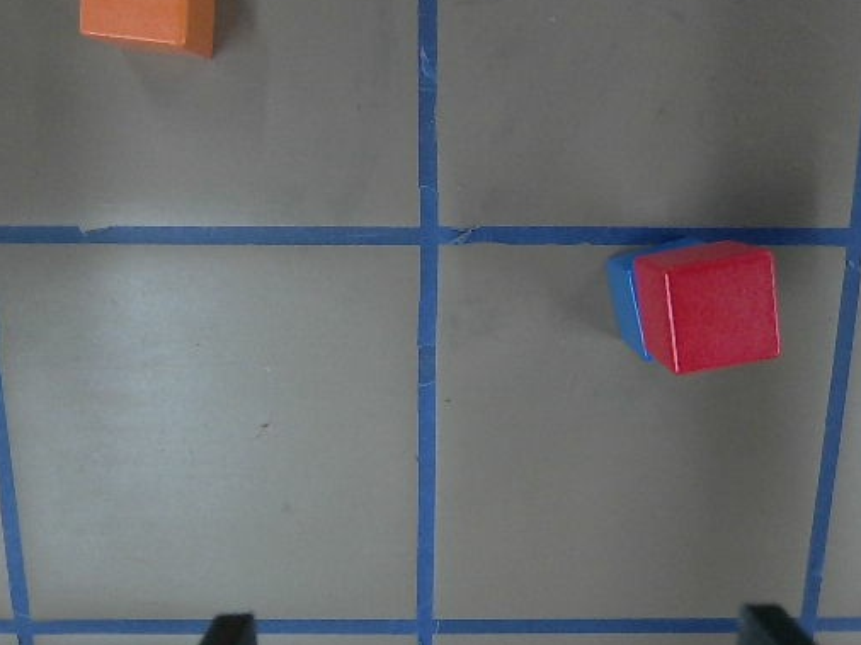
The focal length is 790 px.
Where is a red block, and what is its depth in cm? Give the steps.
Pixel: (708, 300)
Endpoints: (642, 316), (775, 296)
Size in the image = √((775 − 642)² + (316 − 296)²) = 134 px
Real size ≈ 6.3 cm
Distance = focal length × real size / size in the image = 790 × 6.3 / 134 = 37.1 cm
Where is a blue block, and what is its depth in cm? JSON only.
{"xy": [621, 266], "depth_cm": 43.0}
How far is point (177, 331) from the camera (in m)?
0.453
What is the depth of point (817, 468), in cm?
48.7
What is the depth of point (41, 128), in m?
0.422
